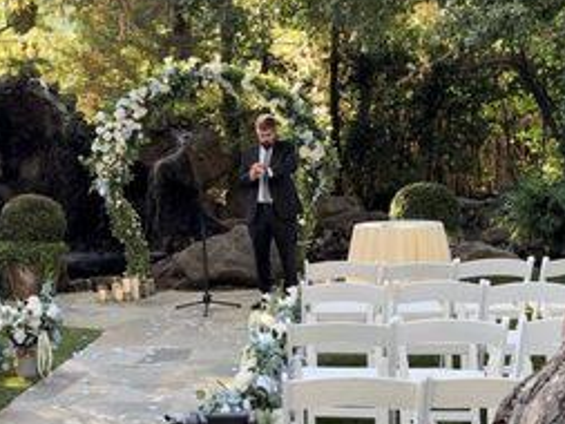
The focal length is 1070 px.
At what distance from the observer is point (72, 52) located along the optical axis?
19.0m

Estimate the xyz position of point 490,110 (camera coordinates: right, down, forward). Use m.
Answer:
(3.47, -1.70, 18.44)

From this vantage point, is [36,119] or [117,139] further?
[36,119]

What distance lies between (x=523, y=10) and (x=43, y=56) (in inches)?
415

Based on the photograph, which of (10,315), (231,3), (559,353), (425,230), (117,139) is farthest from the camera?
(231,3)

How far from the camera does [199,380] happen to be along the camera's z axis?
7.68 m

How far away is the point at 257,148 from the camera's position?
10.5 metres

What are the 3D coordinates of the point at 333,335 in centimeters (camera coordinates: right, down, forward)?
(23, 56, 484)

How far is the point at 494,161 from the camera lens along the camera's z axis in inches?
732

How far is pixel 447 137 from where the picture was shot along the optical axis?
18306 millimetres

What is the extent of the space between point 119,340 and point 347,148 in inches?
380

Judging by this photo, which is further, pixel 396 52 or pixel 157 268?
pixel 396 52

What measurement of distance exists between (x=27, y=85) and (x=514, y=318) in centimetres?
1031

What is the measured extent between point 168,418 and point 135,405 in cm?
472

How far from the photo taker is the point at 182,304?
1193 centimetres

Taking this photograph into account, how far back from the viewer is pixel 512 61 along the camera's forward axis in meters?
17.5

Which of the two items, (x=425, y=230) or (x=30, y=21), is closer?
(x=425, y=230)

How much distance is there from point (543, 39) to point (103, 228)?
715 centimetres

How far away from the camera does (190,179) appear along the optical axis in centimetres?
1640

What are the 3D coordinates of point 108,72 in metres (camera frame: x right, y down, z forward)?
(-3.04, -2.44, 18.62)

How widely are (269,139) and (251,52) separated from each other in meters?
9.20

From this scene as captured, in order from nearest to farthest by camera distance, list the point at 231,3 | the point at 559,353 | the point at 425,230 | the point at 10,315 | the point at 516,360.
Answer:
the point at 559,353, the point at 516,360, the point at 10,315, the point at 425,230, the point at 231,3

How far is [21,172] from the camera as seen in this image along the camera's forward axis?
53.5ft
